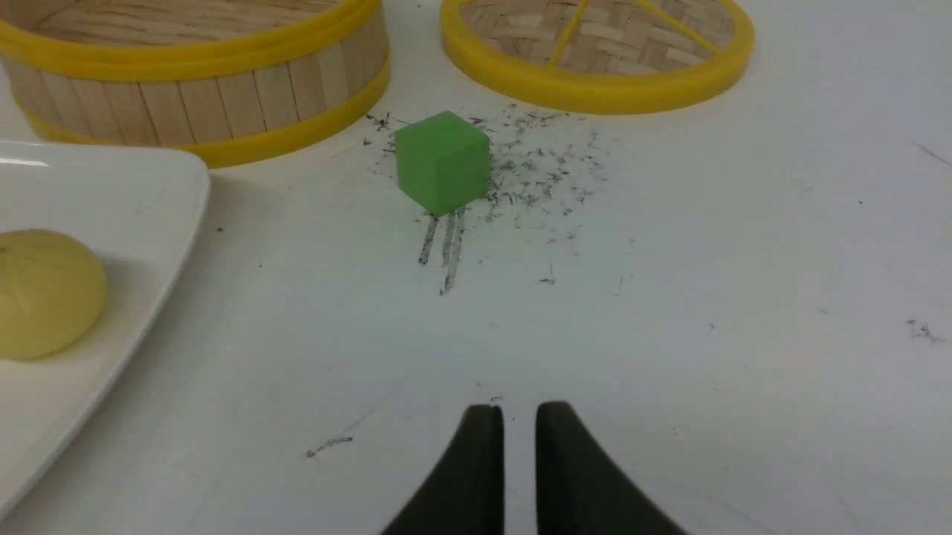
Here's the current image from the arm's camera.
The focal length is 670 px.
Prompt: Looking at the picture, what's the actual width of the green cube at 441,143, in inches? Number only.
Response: 2.0

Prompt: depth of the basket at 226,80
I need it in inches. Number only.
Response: 13.0

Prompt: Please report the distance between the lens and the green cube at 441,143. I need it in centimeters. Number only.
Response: 32.2

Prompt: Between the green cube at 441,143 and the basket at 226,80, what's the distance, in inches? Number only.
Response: 4.4

